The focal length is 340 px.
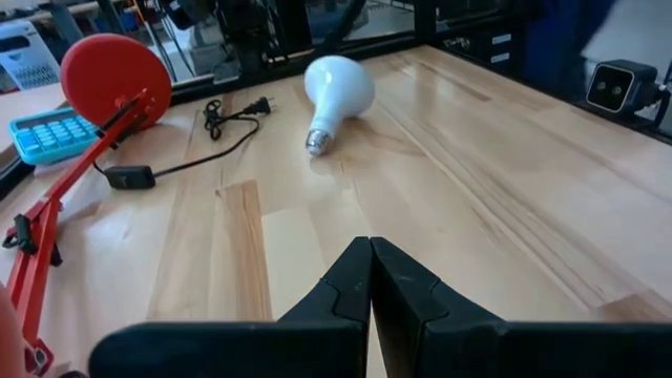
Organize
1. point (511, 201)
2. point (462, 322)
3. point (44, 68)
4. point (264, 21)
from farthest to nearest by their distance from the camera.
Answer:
1. point (44, 68)
2. point (264, 21)
3. point (511, 201)
4. point (462, 322)

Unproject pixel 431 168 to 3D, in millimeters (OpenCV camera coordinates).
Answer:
(94, -24, 347)

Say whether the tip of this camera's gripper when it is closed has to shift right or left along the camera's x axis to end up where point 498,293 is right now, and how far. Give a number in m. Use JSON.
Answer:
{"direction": "right", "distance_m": 0.094}

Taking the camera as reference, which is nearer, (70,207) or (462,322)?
(462,322)

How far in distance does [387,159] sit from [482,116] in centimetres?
14.4

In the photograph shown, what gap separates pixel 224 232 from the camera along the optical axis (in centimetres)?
31.7

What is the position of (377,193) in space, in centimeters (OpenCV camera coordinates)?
(3.7, 0.1, 32.7)

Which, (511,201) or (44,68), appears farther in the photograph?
(44,68)

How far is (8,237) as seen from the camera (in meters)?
0.350

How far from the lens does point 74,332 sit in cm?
25.0

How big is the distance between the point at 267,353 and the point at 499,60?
0.867m

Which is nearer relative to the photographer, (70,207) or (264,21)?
(70,207)

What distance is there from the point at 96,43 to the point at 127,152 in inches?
6.42

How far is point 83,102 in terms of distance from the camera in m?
0.501

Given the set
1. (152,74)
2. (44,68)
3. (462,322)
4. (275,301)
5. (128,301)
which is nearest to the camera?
(462,322)

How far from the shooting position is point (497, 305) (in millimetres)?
216

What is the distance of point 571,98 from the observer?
1.370 feet

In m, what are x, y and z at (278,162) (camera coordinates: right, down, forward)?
(-0.072, -0.036, 0.406)

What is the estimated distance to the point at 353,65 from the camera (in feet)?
1.431

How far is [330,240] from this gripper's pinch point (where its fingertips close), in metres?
0.179

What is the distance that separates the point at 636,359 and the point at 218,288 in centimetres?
26.5

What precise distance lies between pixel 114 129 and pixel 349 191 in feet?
1.111

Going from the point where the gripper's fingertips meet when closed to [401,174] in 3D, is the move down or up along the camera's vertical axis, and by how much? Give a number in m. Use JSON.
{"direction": "up", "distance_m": 0.037}

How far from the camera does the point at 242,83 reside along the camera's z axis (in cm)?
65.8

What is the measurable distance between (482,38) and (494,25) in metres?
0.035

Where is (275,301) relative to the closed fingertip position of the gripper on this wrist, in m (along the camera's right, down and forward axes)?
(-0.056, 0.060, 0.135)

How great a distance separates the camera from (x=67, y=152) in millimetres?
494
